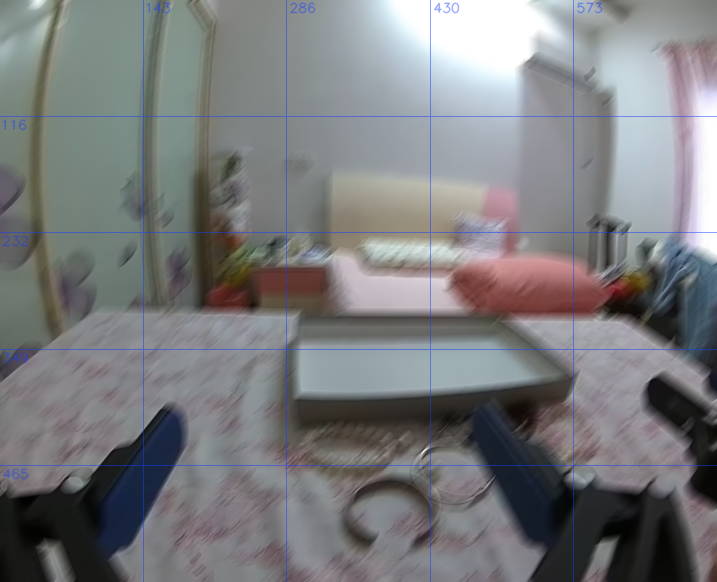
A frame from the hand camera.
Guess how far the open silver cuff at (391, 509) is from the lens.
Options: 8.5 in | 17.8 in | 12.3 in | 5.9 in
8.5 in
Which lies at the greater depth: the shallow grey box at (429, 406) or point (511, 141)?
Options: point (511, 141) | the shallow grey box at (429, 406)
point (511, 141)
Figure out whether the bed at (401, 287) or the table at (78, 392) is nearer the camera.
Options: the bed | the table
the table
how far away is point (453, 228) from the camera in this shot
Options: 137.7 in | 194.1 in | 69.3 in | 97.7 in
97.7 in
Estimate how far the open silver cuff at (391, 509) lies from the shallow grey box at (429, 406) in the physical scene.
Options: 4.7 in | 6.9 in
4.7 in
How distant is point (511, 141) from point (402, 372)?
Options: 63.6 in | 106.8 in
106.8 in
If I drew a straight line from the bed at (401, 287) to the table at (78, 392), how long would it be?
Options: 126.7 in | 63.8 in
63.8 in
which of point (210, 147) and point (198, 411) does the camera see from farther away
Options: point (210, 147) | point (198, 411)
point (210, 147)
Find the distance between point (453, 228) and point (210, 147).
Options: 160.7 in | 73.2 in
73.2 in
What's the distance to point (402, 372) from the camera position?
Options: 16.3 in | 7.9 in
16.3 in
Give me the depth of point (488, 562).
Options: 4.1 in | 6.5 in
6.5 in
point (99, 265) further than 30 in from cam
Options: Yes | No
Yes
